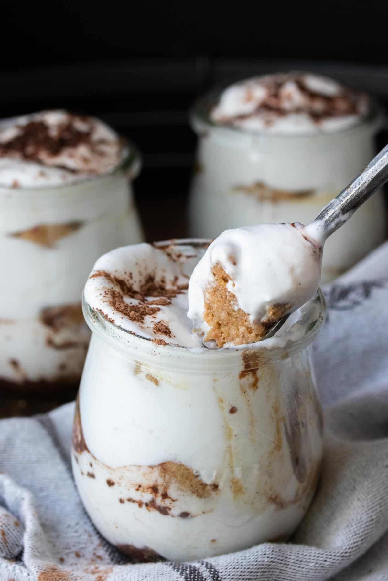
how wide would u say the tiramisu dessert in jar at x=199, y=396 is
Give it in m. 0.06
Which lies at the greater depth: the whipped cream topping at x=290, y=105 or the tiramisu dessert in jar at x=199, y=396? whipped cream topping
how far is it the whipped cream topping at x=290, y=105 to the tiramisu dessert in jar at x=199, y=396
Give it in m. 0.19
